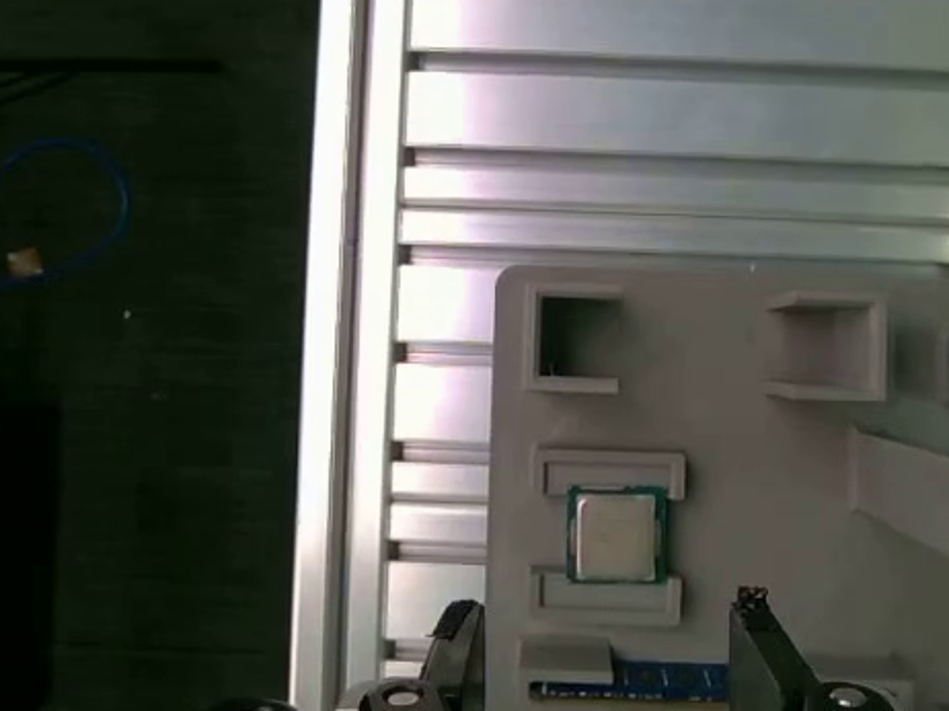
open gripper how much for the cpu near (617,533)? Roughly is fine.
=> 0.04 metres
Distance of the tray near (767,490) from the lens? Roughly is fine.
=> 0.32 metres
